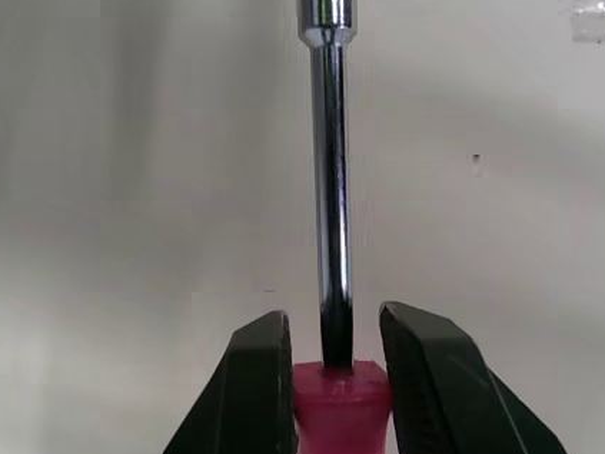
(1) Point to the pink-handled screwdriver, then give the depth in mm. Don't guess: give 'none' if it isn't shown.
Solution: (326, 184), 92 millimeters
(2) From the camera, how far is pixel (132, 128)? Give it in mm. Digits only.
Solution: 119
